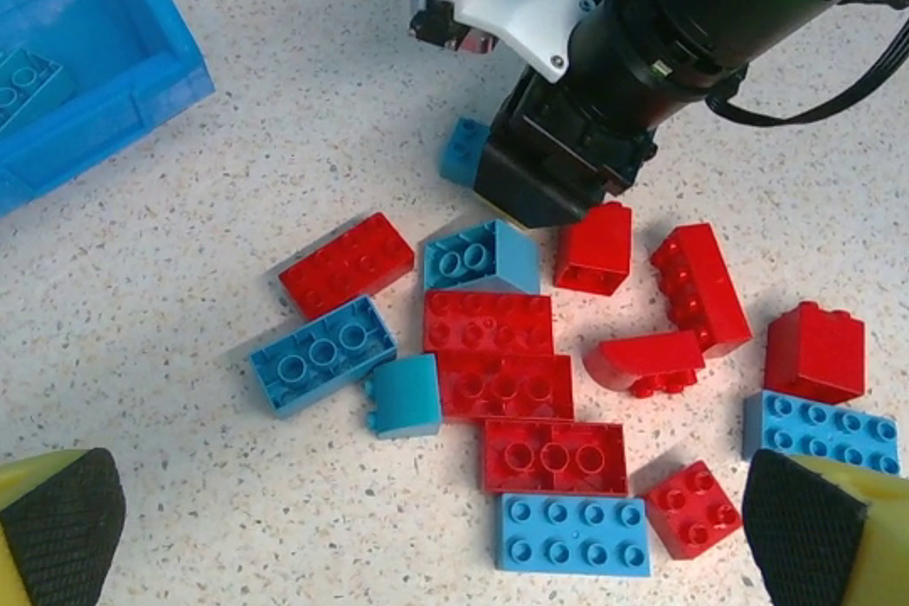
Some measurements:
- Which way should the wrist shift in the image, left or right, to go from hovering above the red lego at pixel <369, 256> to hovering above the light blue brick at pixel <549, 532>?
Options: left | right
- right
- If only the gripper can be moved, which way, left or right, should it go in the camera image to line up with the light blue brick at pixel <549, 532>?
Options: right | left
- right
